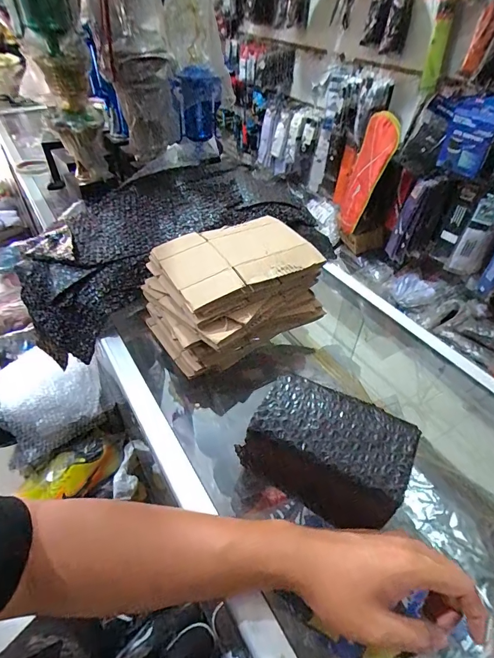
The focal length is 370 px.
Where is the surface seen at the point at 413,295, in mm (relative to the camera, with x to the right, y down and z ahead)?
(856, -171, 1922)

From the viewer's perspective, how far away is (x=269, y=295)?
0.497 m

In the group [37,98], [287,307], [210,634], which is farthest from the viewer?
[210,634]

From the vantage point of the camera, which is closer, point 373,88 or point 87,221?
point 87,221

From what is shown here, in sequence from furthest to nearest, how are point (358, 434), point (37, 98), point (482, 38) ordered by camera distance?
point (482, 38) > point (37, 98) > point (358, 434)

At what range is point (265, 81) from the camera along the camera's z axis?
237.1cm

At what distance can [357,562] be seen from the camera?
0.297 m

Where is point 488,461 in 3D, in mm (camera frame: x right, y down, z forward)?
(1353, 742, 2084)

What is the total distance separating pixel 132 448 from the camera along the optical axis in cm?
103.7

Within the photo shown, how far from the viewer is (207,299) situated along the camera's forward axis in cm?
45.8

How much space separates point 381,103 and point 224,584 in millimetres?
2207

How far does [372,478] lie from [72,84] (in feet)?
2.437

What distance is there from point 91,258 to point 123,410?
1.755ft

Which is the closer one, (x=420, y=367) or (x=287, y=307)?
(x=287, y=307)

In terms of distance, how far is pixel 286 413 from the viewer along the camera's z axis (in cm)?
36.2

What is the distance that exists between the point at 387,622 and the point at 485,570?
188 mm

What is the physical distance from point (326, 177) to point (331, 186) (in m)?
0.062

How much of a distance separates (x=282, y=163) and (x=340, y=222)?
68.1 centimetres

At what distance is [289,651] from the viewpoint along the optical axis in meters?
0.303

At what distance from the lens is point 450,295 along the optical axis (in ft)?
6.129

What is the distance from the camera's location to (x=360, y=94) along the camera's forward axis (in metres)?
1.953

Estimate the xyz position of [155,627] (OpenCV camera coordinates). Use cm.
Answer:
(-22.4, 73.1, 91.2)

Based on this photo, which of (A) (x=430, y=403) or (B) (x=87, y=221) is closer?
(B) (x=87, y=221)
